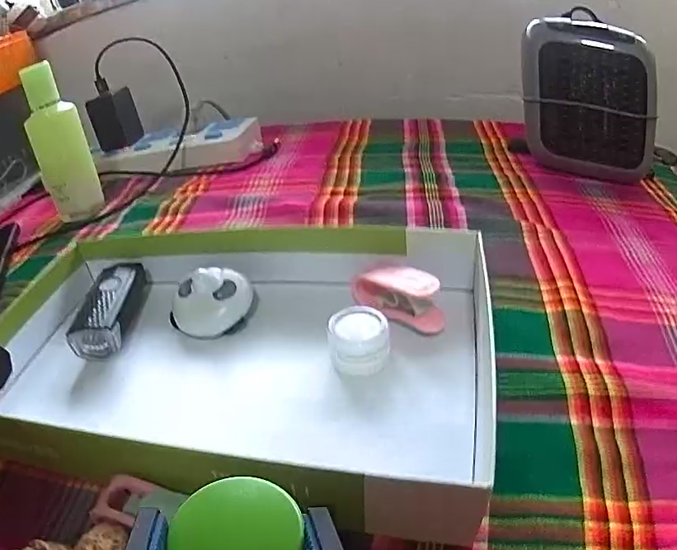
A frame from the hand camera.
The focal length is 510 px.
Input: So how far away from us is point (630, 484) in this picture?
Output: 0.160 m
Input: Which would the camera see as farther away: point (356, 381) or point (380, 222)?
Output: point (380, 222)
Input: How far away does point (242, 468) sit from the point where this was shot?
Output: 0.144 m
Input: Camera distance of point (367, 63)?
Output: 0.607 m
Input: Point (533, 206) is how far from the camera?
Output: 0.353 m
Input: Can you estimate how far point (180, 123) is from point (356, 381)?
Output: 0.572 m
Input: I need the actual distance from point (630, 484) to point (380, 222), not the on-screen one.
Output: 0.222 m
